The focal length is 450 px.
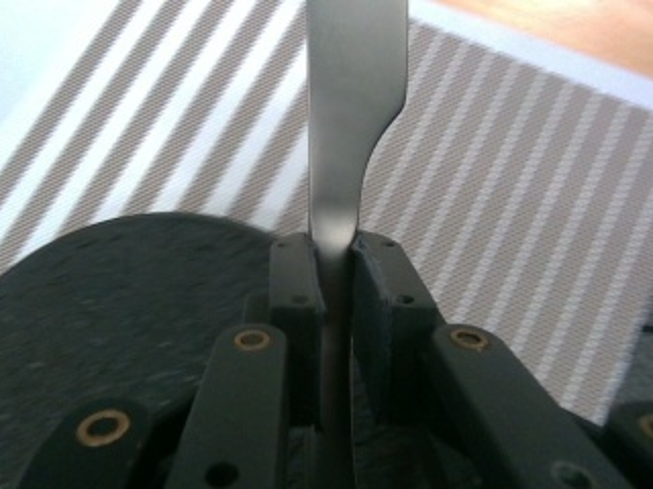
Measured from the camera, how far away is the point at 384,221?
201 millimetres

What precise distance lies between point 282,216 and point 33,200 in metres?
0.122

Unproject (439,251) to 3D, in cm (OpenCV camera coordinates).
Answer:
(4.9, 0.3, 19.9)

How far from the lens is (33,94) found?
8.46 inches

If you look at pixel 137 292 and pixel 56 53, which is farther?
pixel 56 53

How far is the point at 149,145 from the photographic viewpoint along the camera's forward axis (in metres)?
0.210

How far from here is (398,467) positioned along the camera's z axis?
0.158m

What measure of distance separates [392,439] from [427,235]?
0.087m

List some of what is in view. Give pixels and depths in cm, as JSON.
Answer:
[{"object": "knife", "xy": [354, 123], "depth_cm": 9.4}]

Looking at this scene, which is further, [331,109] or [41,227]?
[41,227]

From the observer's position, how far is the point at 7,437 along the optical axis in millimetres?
167

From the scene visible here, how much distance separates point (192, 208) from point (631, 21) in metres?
0.230

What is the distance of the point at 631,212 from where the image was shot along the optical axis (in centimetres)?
20.5

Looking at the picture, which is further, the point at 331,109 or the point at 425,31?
the point at 425,31

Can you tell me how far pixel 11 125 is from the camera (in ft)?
0.694

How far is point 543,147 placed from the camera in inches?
8.28

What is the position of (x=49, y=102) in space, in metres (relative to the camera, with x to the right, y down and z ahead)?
(-0.141, -0.072, 0.214)
